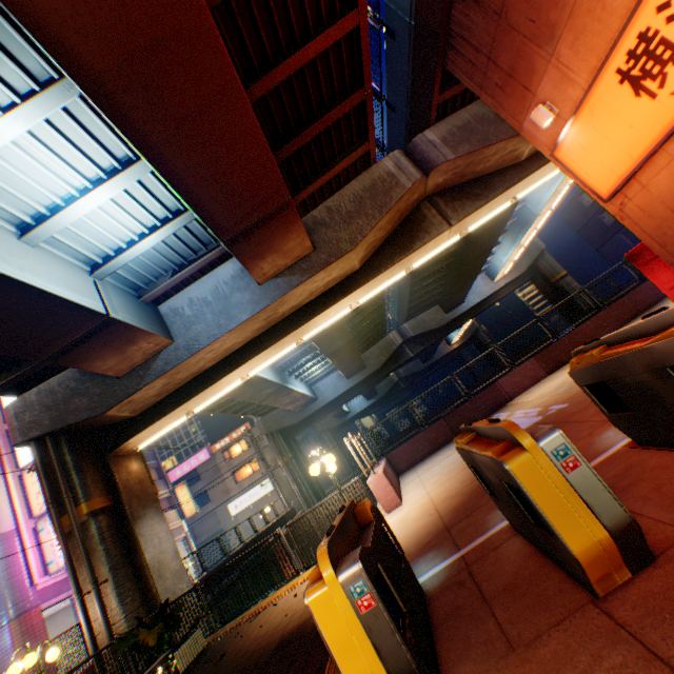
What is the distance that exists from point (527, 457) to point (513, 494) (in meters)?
0.64

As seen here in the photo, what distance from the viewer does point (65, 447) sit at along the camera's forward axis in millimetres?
11062

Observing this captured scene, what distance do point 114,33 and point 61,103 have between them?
2.11 meters

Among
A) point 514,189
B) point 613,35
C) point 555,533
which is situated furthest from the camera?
point 514,189

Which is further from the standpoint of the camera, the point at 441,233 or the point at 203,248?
the point at 441,233

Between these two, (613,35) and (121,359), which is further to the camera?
(121,359)

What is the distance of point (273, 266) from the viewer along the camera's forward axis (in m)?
10.6

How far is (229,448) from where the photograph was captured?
147ft

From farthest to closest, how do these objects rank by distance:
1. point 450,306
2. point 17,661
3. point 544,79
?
1. point 450,306
2. point 17,661
3. point 544,79

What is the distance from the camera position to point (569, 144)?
7.15m

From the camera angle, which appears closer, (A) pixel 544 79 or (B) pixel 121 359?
(A) pixel 544 79

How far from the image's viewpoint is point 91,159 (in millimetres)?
6832

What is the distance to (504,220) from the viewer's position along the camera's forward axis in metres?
19.2

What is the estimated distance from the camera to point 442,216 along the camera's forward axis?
1206 cm

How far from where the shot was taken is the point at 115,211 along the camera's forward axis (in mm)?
8031

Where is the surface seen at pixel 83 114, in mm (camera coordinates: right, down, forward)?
(-4668, -4105, 6211)

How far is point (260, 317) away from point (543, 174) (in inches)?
460

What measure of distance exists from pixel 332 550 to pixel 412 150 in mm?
12234

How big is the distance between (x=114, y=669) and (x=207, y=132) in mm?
13711

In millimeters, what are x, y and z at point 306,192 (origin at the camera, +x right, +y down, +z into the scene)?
(-940, -4535, 10555)

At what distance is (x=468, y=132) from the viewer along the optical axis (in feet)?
36.6

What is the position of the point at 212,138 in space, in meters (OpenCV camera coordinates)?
(-2.30, -3.65, 6.20)

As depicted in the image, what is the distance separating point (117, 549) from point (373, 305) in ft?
61.4
